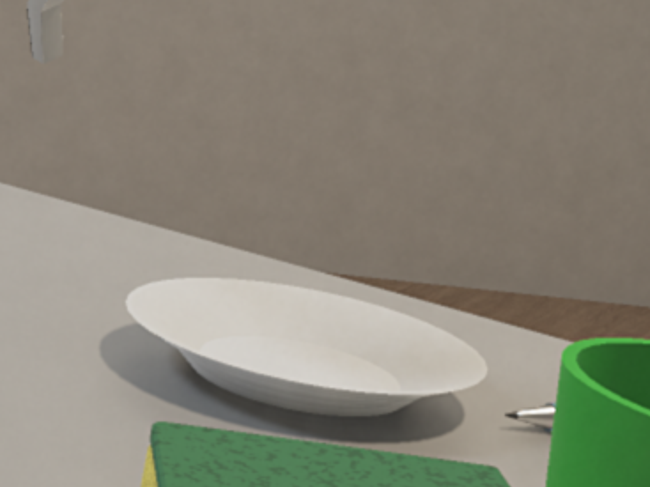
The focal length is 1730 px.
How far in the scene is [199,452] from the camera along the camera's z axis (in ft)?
1.67

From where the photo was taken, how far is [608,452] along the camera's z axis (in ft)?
1.07

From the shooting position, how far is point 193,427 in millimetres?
529

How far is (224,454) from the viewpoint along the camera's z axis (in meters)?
0.51

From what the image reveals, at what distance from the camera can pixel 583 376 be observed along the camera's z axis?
1.104 feet

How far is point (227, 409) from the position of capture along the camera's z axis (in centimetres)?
63.6

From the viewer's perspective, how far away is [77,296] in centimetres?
75.0

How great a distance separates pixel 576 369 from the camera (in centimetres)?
34.1

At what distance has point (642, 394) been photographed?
14.83 inches
